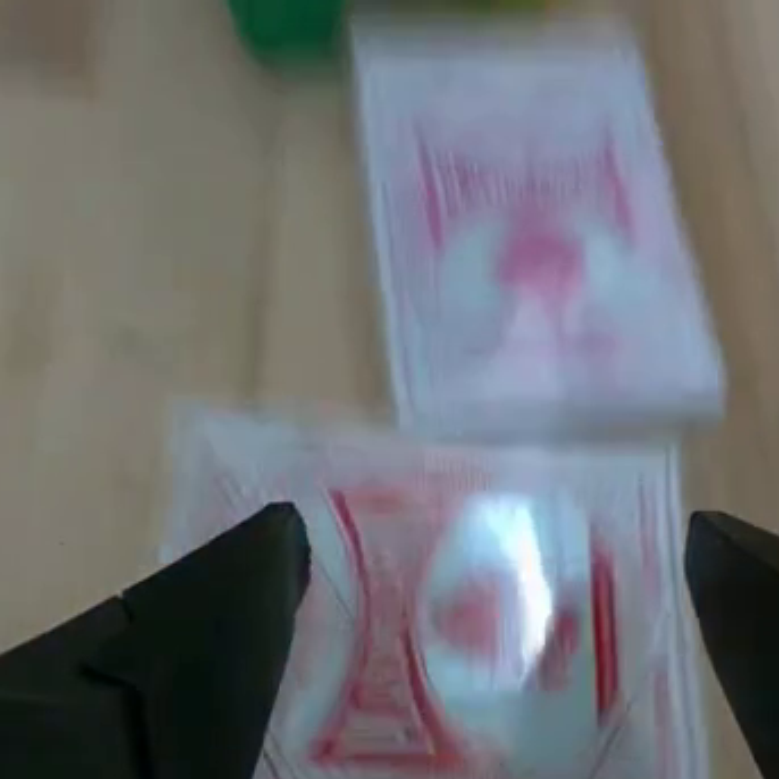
Relative to the TCP, is the pink card pack at x=550, y=337 off to the right? Yes or no? yes
Would moving the gripper 7 cm in its pointing direction leave it still before the pink card pack at x=550, y=337? Yes or no? no
How big a vertical shift, in the gripper's frame, aims the gripper at the pink card pack at x=550, y=337? A rough figure will do. 2 cm up
